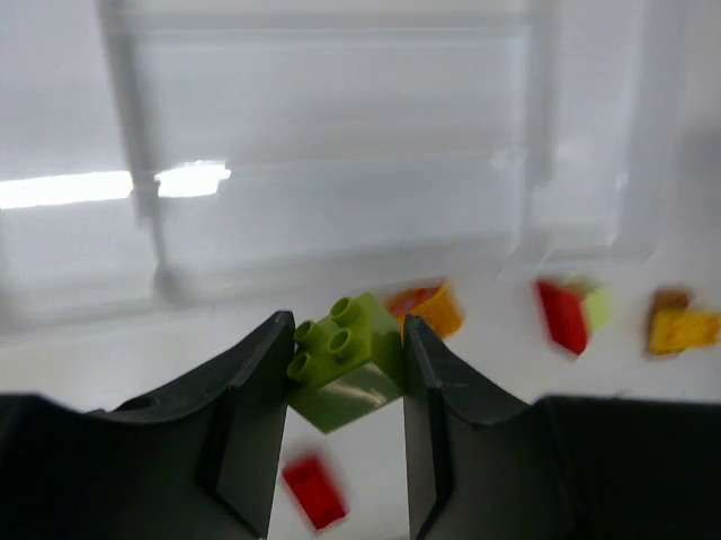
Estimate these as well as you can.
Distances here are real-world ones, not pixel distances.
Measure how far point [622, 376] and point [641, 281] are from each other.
9.1 cm or so.
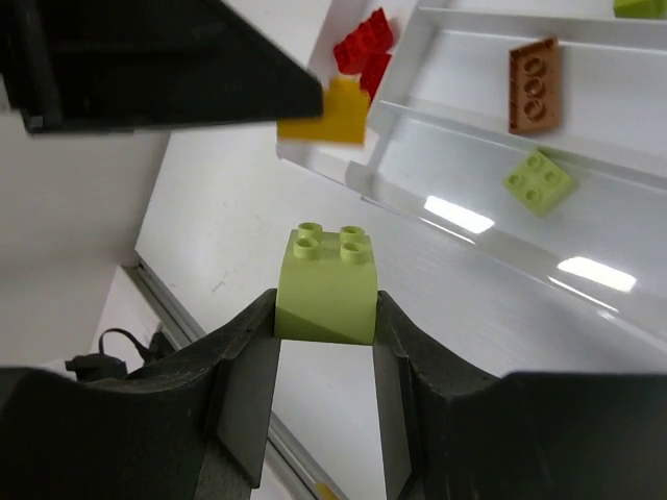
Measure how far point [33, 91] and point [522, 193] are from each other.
26.1 cm or so.
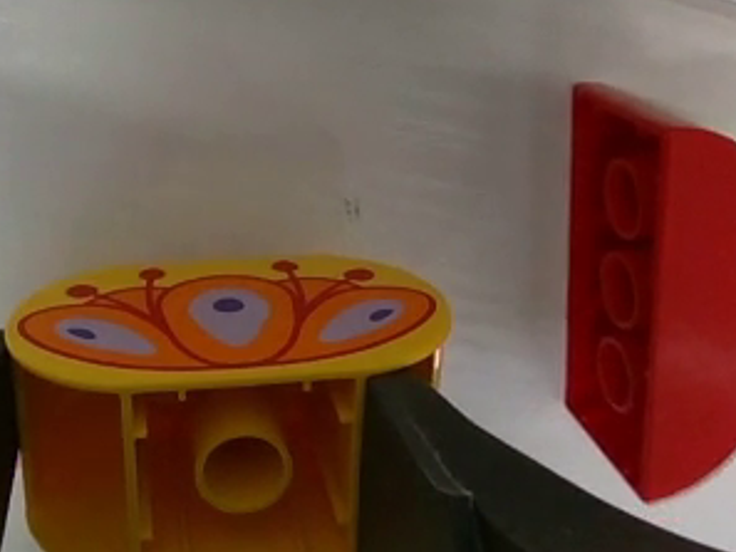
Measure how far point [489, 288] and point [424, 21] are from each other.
5.0 cm or so.
